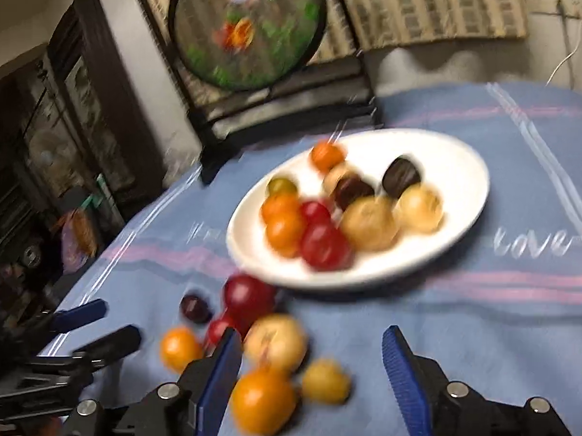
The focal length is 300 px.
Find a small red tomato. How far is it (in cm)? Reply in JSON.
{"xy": [324, 248], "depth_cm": 21.1}
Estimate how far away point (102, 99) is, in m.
1.111
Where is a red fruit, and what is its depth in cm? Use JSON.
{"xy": [249, 300], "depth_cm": 19.0}
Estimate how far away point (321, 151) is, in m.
0.332
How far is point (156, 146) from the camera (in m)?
1.447
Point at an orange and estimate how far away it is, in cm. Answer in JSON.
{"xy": [263, 402], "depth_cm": 14.5}
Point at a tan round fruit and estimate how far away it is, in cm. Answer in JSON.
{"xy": [276, 341], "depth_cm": 17.9}
